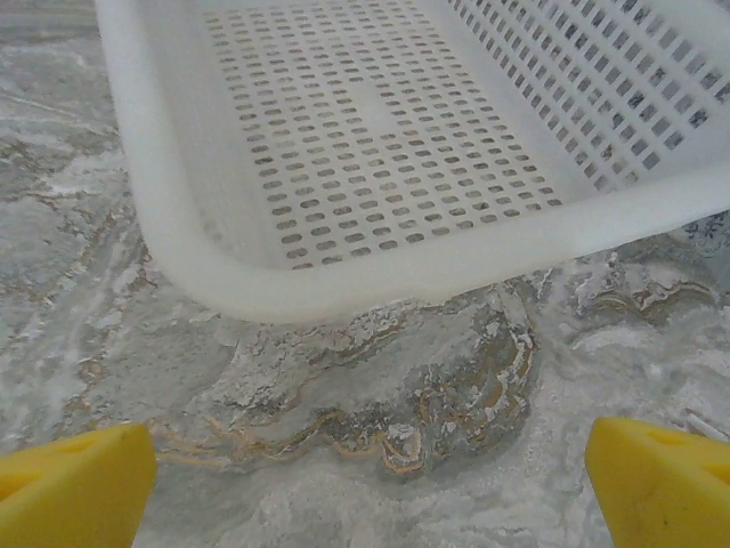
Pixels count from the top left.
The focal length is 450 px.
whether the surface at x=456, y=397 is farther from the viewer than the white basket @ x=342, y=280 yes
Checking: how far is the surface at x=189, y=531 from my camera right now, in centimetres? roughly 17 cm
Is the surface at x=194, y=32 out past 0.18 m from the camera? yes
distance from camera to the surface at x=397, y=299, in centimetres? roughly 11 cm
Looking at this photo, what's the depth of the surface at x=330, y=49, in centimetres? roughly 32 cm
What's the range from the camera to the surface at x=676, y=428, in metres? roughly 0.21 m
